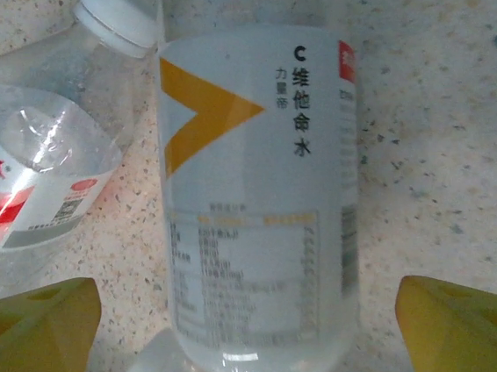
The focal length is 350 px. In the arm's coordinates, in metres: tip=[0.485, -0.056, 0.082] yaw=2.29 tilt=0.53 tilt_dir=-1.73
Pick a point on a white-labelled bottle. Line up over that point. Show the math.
White-labelled bottle: pixel (46, 111)
Spot straight below the gripper: (247, 295)
Gap right in the picture: about -0.086 m
Gap up in the picture: about 0.055 m
Picture right, in the arm's axes = (cos(yaw), sin(yaw)) = (cos(2.29), sin(2.29)) = (-0.659, 0.752)
Picture up, in the arm's axes = (-sin(yaw), cos(yaw)) = (-0.752, -0.659)
Move = gap right * picture right + gap up * picture up = -0.086 * (-0.659, 0.752) + 0.055 * (-0.752, -0.659) = (0.015, -0.101) m
New position = tip + move = (0.485, -0.056) + (0.015, -0.101) = (0.500, -0.157) m
Distance to move = sqrt(0.015^2 + (-0.101)^2) = 0.102 m
Lined up before the move (within 0.02 m)? 0.102 >= 0.02, so no
